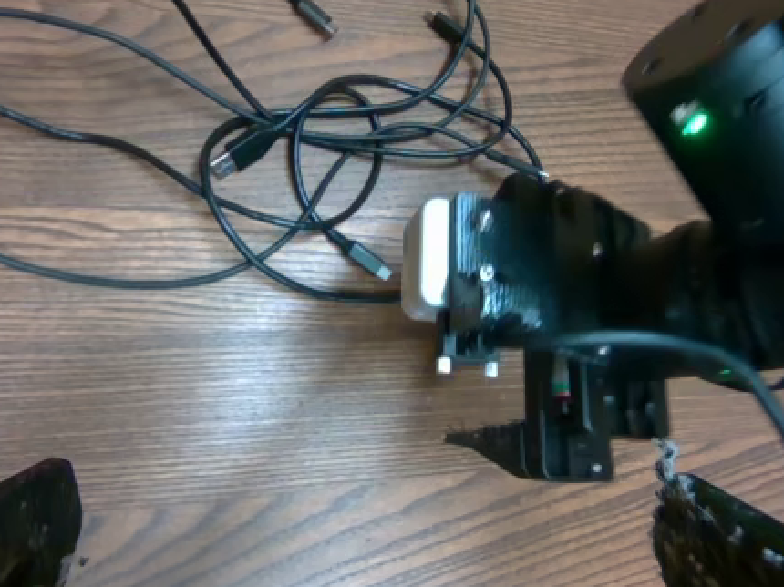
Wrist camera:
**Question:** Are my fingertips within 60cm of the small plug seen at (250, 146)?
**Answer:** yes

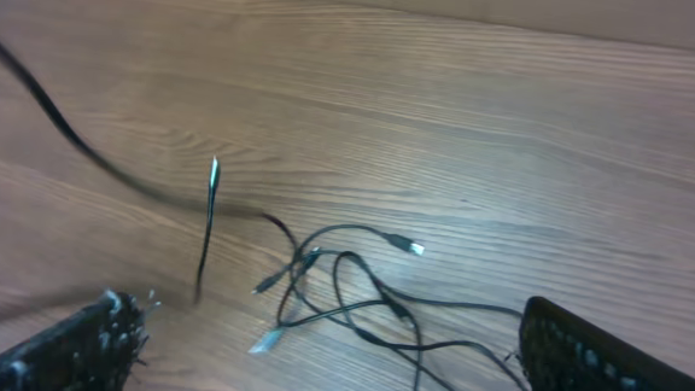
**Question:** Are my fingertips within 70cm of the small plug seen at (402, 241)?
**Answer:** yes

